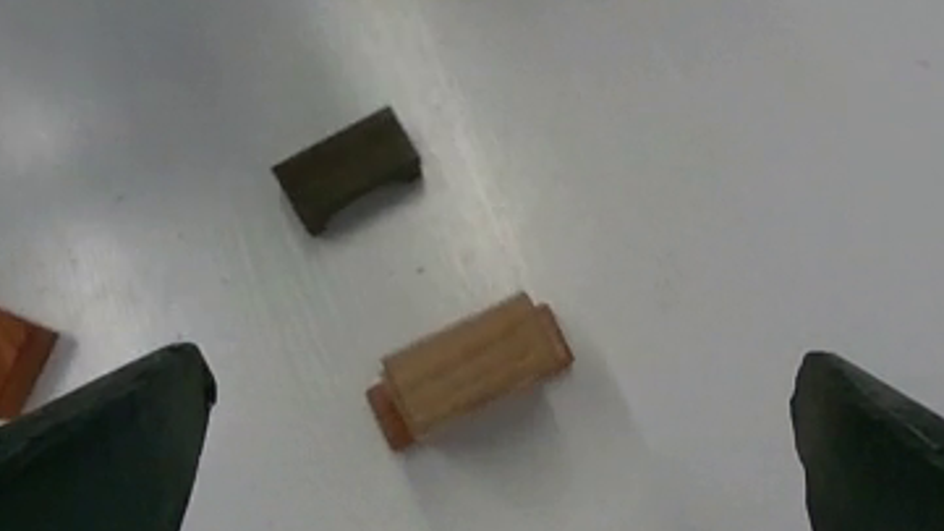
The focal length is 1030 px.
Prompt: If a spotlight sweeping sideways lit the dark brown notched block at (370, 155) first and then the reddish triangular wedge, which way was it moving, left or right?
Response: left

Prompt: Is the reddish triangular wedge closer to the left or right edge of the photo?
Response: left

